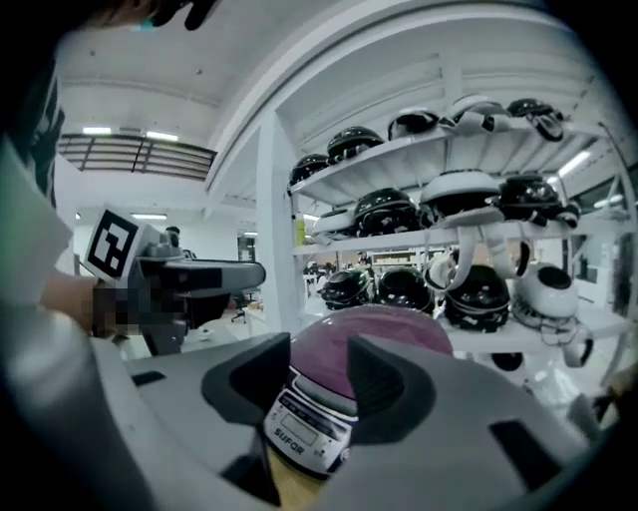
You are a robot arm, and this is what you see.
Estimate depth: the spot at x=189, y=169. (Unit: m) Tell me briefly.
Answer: Measured from the camera, the spot at x=189, y=169 is 2.369 m away.
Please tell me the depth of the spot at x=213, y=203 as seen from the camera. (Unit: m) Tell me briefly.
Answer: In camera coordinates, the spot at x=213, y=203 has a depth of 2.580 m.
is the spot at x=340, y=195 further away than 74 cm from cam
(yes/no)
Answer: yes
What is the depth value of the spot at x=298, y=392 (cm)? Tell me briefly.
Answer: The spot at x=298, y=392 sits 13.2 cm from the camera.
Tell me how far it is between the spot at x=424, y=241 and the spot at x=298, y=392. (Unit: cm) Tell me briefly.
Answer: Straight-line distance, the spot at x=424, y=241 to the spot at x=298, y=392: 58.4 cm.
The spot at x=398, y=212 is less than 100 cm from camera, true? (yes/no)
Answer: yes
